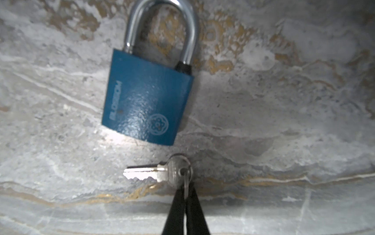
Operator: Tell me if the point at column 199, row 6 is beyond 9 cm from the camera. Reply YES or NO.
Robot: NO
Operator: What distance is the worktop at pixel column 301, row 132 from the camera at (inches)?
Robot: I'd estimate 3.3 in.
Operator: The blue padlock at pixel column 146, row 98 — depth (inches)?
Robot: The depth is 2.5 in.
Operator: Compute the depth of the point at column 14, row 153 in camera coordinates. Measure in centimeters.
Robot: Roughly 9.0 cm from the viewpoint.
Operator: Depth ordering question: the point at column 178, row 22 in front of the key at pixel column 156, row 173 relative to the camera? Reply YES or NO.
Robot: YES
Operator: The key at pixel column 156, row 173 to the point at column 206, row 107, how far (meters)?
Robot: It's about 0.050 m.
